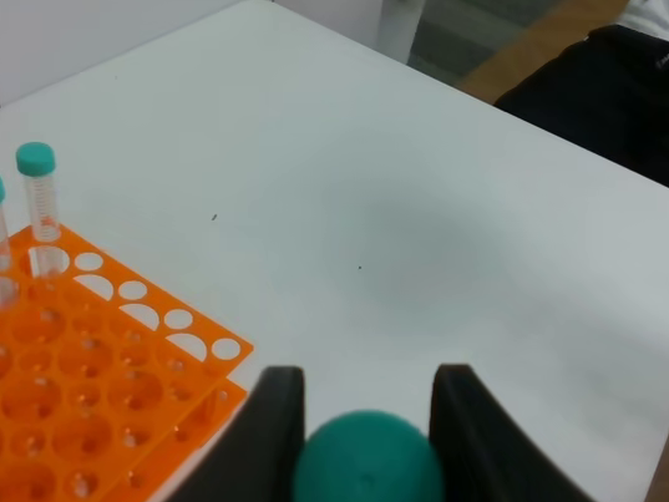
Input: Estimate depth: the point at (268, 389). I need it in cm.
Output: About 11.1 centimeters.
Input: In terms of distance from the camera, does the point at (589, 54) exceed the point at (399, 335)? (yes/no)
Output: Yes.
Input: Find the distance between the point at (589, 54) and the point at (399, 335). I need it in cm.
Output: About 76.3 centimeters.
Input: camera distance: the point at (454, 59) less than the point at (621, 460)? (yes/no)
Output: No.
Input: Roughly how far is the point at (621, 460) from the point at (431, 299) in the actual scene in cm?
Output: About 15.7 centimeters.
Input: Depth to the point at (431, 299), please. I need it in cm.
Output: About 53.4 centimeters.
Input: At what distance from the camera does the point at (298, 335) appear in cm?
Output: About 48.1 centimeters.
